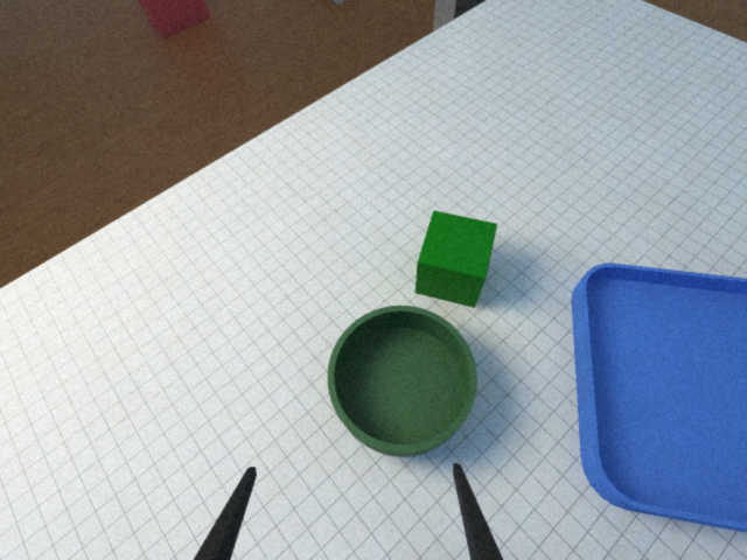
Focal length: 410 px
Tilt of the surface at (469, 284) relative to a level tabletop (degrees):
90
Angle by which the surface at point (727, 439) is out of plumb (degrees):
90
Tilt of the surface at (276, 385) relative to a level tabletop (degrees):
0
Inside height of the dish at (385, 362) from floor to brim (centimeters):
2.4
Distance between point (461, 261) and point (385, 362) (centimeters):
7.8
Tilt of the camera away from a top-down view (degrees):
29
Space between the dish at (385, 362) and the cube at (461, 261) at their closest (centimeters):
2.5
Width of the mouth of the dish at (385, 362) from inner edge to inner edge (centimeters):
7.5
